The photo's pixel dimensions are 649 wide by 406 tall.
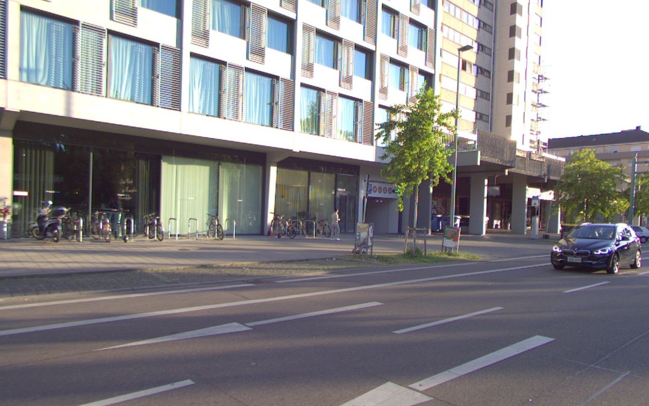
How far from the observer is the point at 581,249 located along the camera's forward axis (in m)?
14.1

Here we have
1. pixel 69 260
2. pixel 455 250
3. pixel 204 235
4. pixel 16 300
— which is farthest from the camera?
pixel 204 235

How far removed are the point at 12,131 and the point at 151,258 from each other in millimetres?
7726

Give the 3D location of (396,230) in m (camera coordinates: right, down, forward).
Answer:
(5.04, 1.85, 31.05)

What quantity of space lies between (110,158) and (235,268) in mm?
31387

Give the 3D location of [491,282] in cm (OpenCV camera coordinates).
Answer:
(414, 189, 1094)

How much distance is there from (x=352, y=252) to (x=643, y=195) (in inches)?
1543

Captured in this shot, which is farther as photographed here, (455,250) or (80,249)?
(455,250)

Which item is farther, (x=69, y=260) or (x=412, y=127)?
(x=412, y=127)

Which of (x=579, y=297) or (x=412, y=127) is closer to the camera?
(x=579, y=297)

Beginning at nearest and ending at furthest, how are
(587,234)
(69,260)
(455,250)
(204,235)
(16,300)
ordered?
(16,300), (69,260), (587,234), (455,250), (204,235)

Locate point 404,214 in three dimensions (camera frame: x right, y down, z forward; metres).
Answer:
(5.54, 0.80, 30.50)

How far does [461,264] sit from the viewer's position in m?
15.4

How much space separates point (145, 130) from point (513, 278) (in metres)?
14.2

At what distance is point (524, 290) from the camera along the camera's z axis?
31.9 ft

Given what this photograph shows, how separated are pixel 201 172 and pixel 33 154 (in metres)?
35.5

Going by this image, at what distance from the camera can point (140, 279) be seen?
9812 mm

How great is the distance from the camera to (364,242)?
15.8 meters

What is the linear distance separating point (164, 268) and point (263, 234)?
10.9 meters

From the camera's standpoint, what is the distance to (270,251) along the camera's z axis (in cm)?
1570

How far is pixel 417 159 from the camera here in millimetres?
16143

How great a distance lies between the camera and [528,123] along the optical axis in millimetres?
59010

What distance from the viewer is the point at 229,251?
1494cm
